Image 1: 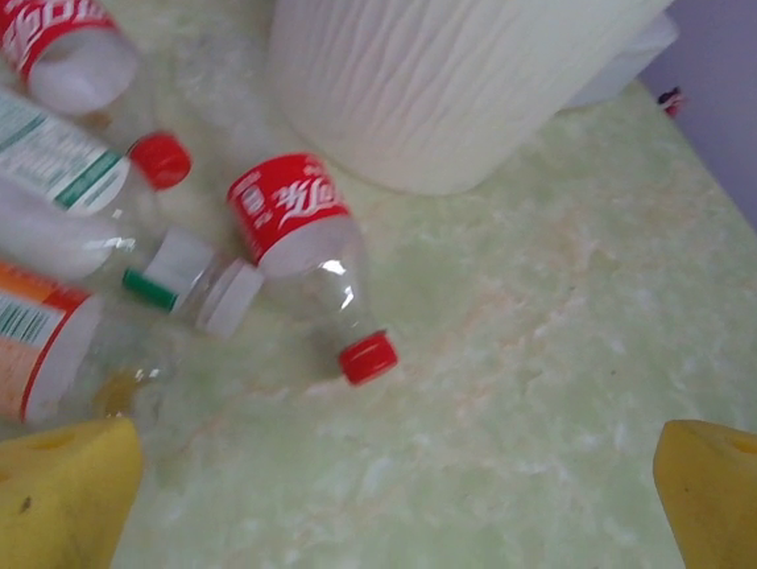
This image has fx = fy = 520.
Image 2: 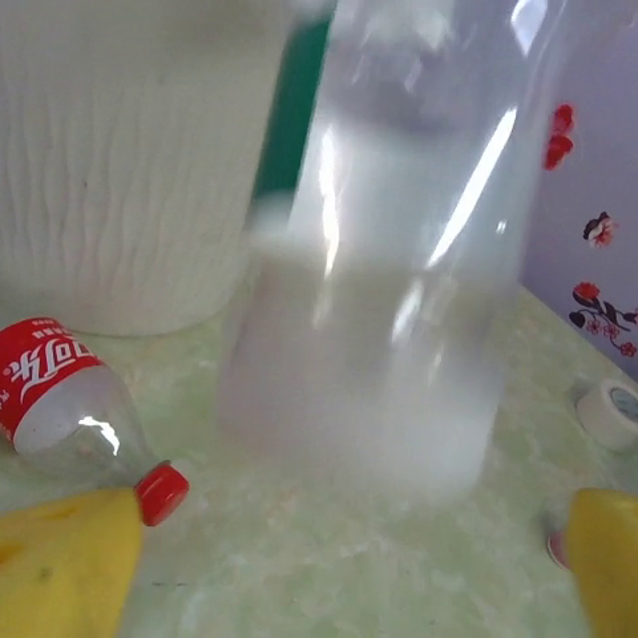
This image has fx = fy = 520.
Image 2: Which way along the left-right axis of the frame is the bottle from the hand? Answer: left
